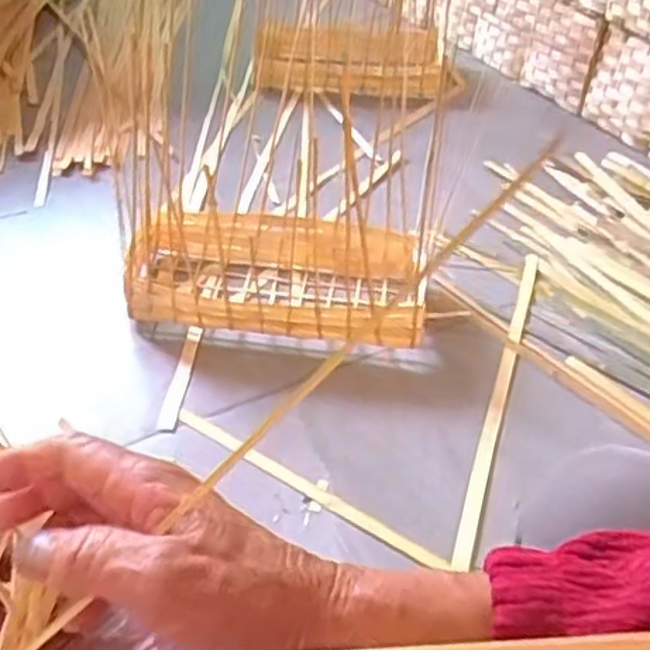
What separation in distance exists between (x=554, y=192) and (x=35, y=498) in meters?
1.27

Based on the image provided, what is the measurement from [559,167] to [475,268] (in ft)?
1.01

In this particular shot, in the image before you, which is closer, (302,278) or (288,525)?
(288,525)

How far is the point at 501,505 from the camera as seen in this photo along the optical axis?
0.97 m

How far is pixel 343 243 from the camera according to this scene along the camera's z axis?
125.1 centimetres

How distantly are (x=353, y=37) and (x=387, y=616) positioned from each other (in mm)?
1630

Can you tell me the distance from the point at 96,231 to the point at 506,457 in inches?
29.23

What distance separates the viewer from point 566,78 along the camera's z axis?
1.65 m

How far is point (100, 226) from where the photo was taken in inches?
52.13

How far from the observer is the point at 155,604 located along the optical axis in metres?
0.28

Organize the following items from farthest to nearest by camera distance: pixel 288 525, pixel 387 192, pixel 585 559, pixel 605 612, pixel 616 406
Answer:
pixel 387 192, pixel 616 406, pixel 288 525, pixel 585 559, pixel 605 612

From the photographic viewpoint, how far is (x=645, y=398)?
110.4 cm

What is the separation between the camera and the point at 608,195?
1379 millimetres

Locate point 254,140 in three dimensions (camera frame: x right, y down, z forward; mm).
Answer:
(-140, -366, 1566)

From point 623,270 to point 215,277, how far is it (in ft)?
2.09

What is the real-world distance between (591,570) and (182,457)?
762 mm

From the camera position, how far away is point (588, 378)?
44.25 inches

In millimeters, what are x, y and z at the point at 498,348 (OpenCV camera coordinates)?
(244, 33, 1154)

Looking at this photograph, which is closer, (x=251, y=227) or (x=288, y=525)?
(x=288, y=525)

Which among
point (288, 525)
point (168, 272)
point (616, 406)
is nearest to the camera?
point (288, 525)

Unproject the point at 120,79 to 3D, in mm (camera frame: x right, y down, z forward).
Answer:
(-434, -520, 1651)

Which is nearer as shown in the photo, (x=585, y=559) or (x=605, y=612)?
(x=605, y=612)

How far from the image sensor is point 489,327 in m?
1.18
